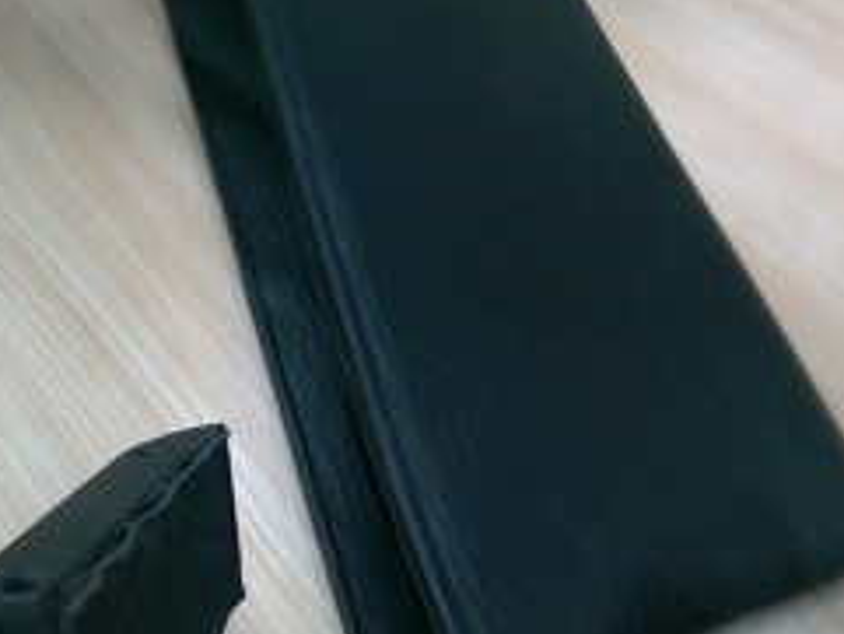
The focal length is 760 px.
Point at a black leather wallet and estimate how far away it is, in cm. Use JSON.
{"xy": [583, 481], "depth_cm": 13.0}
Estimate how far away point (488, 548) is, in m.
0.12
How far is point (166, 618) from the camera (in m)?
0.07
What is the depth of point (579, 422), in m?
0.13
